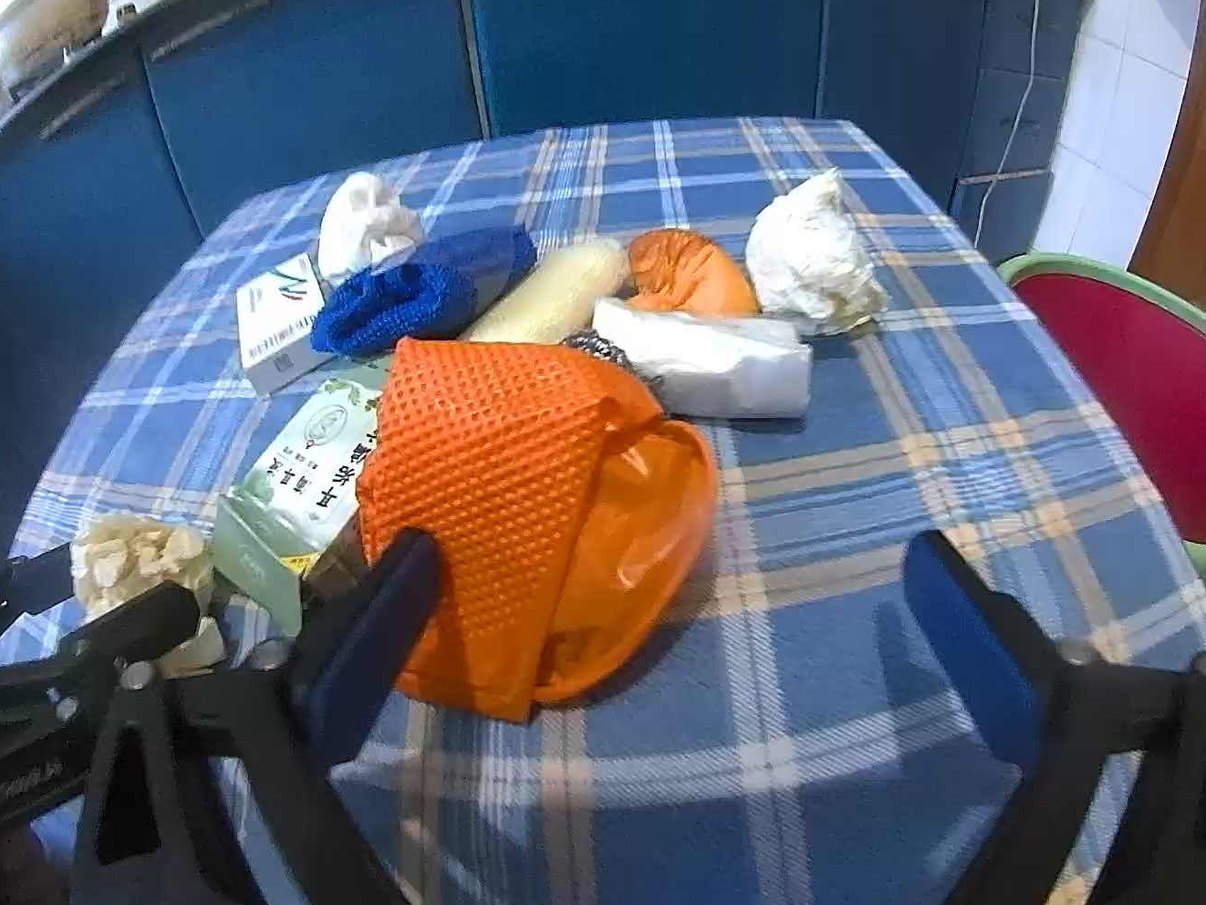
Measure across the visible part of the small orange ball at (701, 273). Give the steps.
True span ≈ 4.8 cm
Opposite edges: (629, 269), (746, 276)
Apparent span = √((746 − 629)² + (276 − 269)²) = 117 px
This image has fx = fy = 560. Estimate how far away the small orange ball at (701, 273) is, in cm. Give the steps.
Depth = focal length × true span / apparent span = 560 × 4.8 / 117 = 23.0 cm
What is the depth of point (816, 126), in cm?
40.7
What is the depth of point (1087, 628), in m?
0.118
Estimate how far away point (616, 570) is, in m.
0.116
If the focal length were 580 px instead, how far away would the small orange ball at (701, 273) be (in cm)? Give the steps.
Depth = focal length × true span / apparent span = 580 × 4.8 / 117 = 23.8 cm
